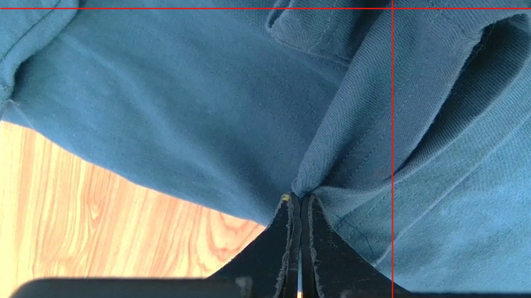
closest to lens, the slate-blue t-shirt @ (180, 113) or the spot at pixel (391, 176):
The spot at pixel (391, 176)
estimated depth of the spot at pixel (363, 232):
15.7 cm
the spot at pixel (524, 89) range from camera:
12.6 cm
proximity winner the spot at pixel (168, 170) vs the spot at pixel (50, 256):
The spot at pixel (168, 170)
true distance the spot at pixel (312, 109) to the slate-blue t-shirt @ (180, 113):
5.5 cm
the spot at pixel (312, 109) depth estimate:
15.7 cm
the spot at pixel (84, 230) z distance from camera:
23.2 cm
